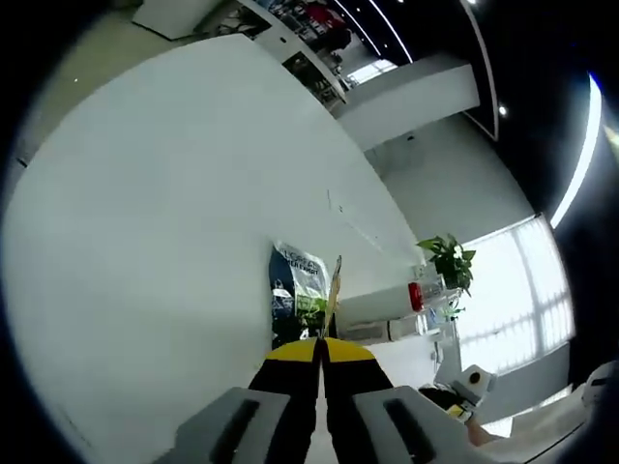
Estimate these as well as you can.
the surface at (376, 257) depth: 55 cm
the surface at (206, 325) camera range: 14 cm
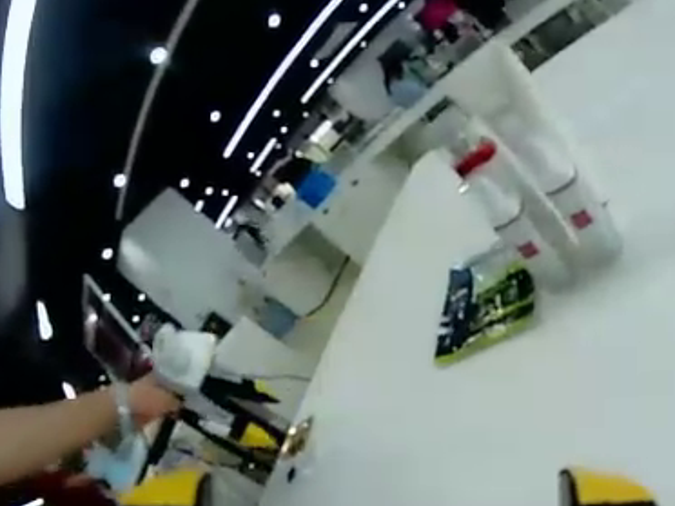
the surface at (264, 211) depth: 499 cm
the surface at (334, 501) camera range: 32 cm
